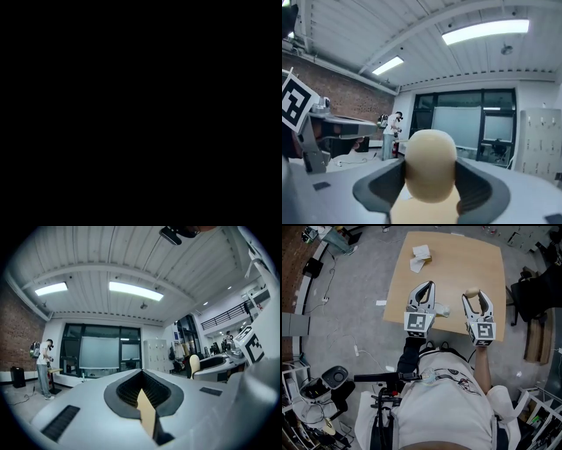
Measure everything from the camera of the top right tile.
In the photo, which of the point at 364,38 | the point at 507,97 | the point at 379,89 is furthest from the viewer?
the point at 379,89

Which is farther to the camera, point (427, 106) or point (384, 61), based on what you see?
point (427, 106)

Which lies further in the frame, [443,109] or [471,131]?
[443,109]

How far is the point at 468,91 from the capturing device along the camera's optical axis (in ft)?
8.694

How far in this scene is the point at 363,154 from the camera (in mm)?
2640

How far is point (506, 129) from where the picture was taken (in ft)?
5.950

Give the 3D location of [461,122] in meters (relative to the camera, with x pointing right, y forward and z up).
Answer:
(1.162, 2.613, -0.313)

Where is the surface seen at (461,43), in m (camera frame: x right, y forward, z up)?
(0.703, 1.424, 1.302)

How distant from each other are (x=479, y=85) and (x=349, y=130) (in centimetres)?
287.4

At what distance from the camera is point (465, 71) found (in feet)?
7.253

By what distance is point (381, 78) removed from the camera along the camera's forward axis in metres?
3.496

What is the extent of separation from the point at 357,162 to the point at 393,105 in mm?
2729

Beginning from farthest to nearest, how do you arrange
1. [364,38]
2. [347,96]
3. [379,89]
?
[379,89] → [347,96] → [364,38]

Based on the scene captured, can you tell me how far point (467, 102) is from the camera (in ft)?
8.609

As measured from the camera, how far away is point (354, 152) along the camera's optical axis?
259.2cm

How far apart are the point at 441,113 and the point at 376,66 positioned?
2.586m

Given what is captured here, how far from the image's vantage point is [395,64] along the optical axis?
1.881 m

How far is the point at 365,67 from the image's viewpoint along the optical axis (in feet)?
7.753

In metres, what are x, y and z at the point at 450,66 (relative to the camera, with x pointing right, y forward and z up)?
(0.713, 2.169, 1.187)

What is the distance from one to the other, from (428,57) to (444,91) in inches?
54.28

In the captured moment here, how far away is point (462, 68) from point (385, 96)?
3.170 metres

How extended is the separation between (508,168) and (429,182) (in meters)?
2.844
